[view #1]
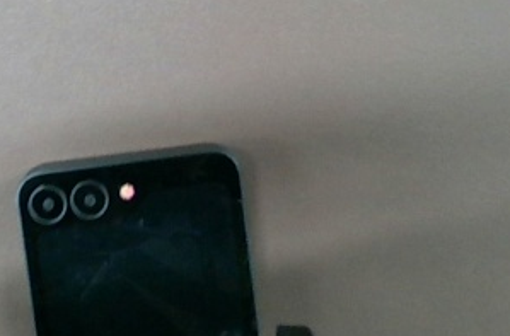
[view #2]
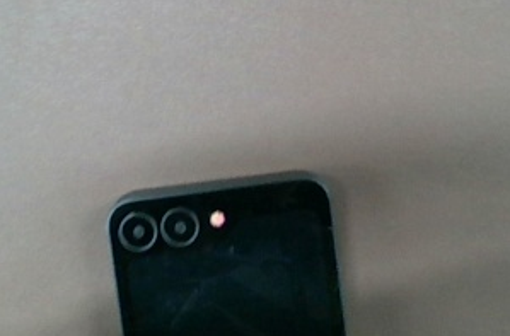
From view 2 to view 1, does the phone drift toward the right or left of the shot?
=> Left.
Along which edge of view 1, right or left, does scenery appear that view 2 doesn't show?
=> Right.
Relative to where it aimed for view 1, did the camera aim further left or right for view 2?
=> Left.
